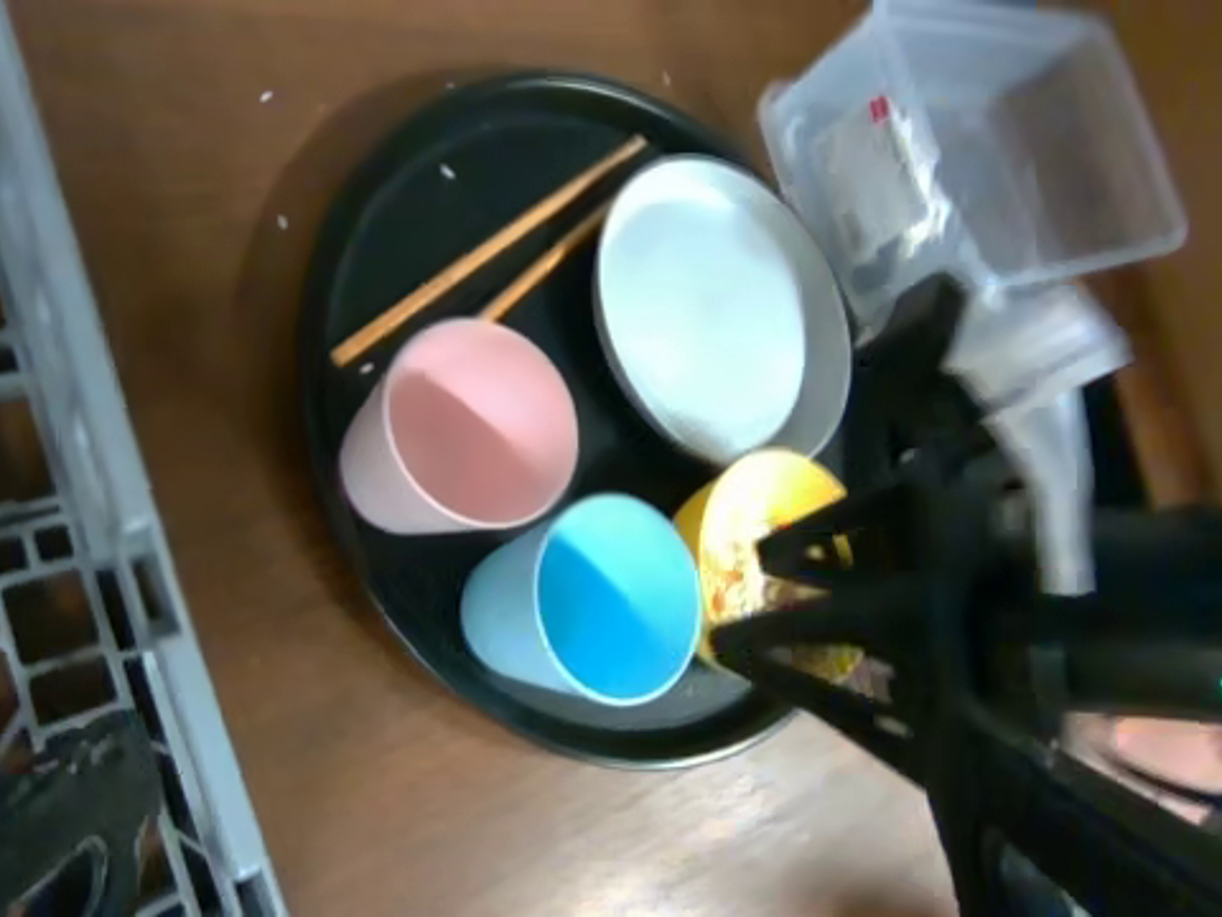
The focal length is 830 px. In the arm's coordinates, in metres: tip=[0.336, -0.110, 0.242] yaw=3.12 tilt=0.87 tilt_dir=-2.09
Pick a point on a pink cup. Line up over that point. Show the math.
Pink cup: at (459, 441)
Where the gripper would land: (211, 715)
Error right in the image ≈ 0.081 m
Error up in the image ≈ 0.110 m
Image right, in the arm's axes = (cos(yaw), sin(yaw)) = (cos(3.12), sin(3.12)) = (-1.000, 0.022)
Image up, in the arm's axes = (-sin(yaw), cos(yaw)) = (-0.022, -1.000)
Move = error right * image right + error up * image up = 0.081 * (-1.000, 0.022) + 0.110 * (-0.022, -1.000) = (-0.083, -0.108) m
Goal = tip + move = (0.336, -0.110) + (-0.083, -0.108) = (0.253, -0.218) m
Length of the move = sqrt((-0.083)^2 + (-0.108)^2) = 0.136 m
Lined up before moving (within 0.02 m)? 0.136 >= 0.02, so no
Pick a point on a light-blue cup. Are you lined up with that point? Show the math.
Light-blue cup: at (584, 589)
Where the gripper would land: (211, 715)
Error right in the image ≈ 0.145 m
Error up in the image ≈ 0.053 m
Image right, in the arm's axes = (cos(yaw), sin(yaw)) = (cos(3.12), sin(3.12)) = (-1.000, 0.022)
Image up, in the arm's axes = (-sin(yaw), cos(yaw)) = (-0.022, -1.000)
Move = error right * image right + error up * image up = 0.145 * (-1.000, 0.022) + 0.053 * (-0.022, -1.000) = (-0.146, -0.050) m
Goal = tip + move = (0.336, -0.110) + (-0.146, -0.050) = (0.190, -0.160) m
Length of the move = sqrt((-0.146)^2 + (-0.050)^2) = 0.154 m
Lined up (within 0.02 m)? 0.154 >= 0.02, so no
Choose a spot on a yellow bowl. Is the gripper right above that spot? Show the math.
Yellow bowl: at (777, 485)
Where the gripper would land: (211, 715)
Error right in the image ≈ 0.260 m
Error up in the image ≈ 0.115 m
Image right, in the arm's axes = (cos(yaw), sin(yaw)) = (cos(3.12), sin(3.12)) = (-1.000, 0.022)
Image up, in the arm's axes = (-sin(yaw), cos(yaw)) = (-0.022, -1.000)
Move = error right * image right + error up * image up = 0.260 * (-1.000, 0.022) + 0.115 * (-0.022, -1.000) = (-0.263, -0.109) m
Goal = tip + move = (0.336, -0.110) + (-0.263, -0.109) = (0.073, -0.219) m
Length of the move = sqrt((-0.263)^2 + (-0.109)^2) = 0.285 m
Lined up (within 0.02 m)? 0.285 >= 0.02, so no
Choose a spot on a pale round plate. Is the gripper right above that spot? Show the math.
Pale round plate: at (719, 301)
Where the gripper would land: (211, 715)
Error right in the image ≈ 0.255 m
Error up in the image ≈ 0.233 m
Image right, in the arm's axes = (cos(yaw), sin(yaw)) = (cos(3.12), sin(3.12)) = (-1.000, 0.022)
Image up, in the arm's axes = (-sin(yaw), cos(yaw)) = (-0.022, -1.000)
Move = error right * image right + error up * image up = 0.255 * (-1.000, 0.022) + 0.233 * (-0.022, -1.000) = (-0.260, -0.227) m
Goal = tip + move = (0.336, -0.110) + (-0.260, -0.227) = (0.076, -0.337) m
Length of the move = sqrt((-0.260)^2 + (-0.227)^2) = 0.345 m
Lined up (within 0.02 m)? 0.345 >= 0.02, so no
